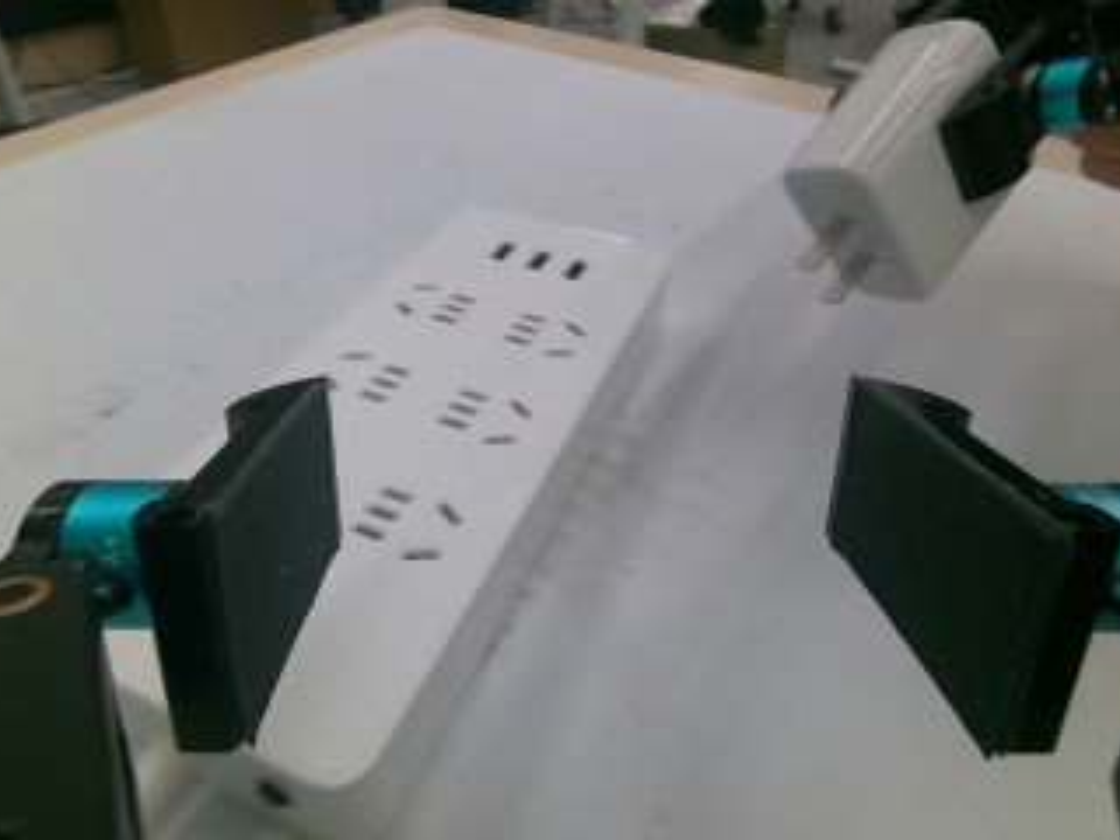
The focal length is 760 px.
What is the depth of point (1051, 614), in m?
0.069
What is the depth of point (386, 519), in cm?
18.0
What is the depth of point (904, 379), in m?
0.275
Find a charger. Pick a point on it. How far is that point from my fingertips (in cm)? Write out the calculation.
Where the fingertips would meet: pixel (583, 470), depth: about 11.4 cm
Charger: pixel (869, 176), depth: about 17.1 cm
Forward = object depth - fingertip depth = 17.1 - 11.4 = 5.7 cm
Right of the fingertips: about 7.0 cm
Down from the fingertips: about -6.3 cm
Distance = sqrt(forward^2 + right^2 + down^2) = sqrt(5.7^2 + 7.0^2 + (-6.3)^2) = 11.0 cm
